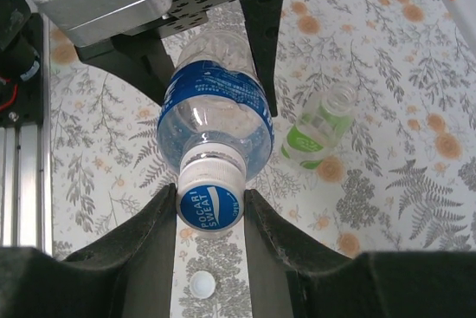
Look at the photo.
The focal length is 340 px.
Measured side to side, is the blue label at (x=209, y=207) larger than 4 cm?
No.
Which of the small white round plastic cap at (x=202, y=282) and the blue label at (x=209, y=207) is the camera farther from? Tell me briefly.
The farther one is the small white round plastic cap.
Does the small white round plastic cap at (x=202, y=282) fit in 5 cm of space side to side?
Yes.
